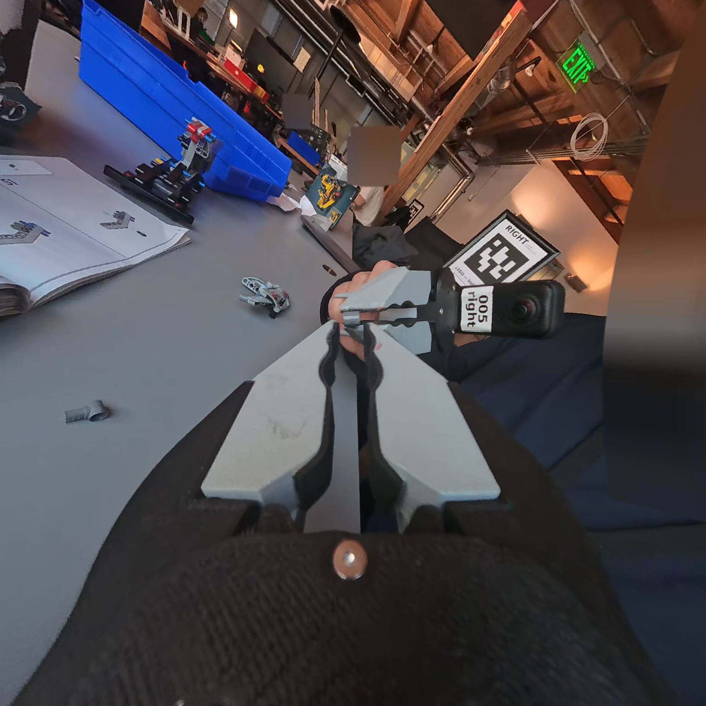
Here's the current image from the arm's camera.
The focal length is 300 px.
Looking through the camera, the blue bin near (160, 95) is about 45 cm away.
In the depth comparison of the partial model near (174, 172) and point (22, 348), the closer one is point (22, 348).
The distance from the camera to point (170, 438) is 17 cm.
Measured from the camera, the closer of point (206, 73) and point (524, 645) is point (524, 645).
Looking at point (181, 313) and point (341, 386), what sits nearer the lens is point (181, 313).
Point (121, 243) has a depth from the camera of 25 cm.
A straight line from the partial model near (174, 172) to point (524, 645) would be 48 cm long.
